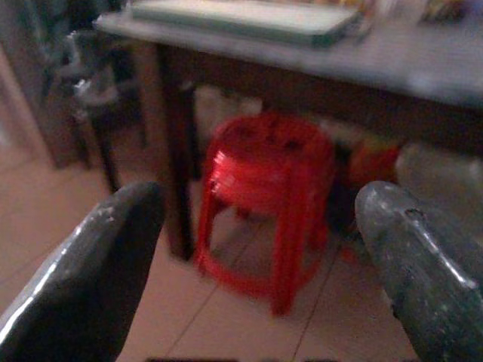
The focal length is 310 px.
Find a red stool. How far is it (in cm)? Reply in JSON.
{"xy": [290, 182], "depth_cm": 65.2}
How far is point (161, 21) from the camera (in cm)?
49.3
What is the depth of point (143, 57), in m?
0.535
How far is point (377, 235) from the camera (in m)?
0.084
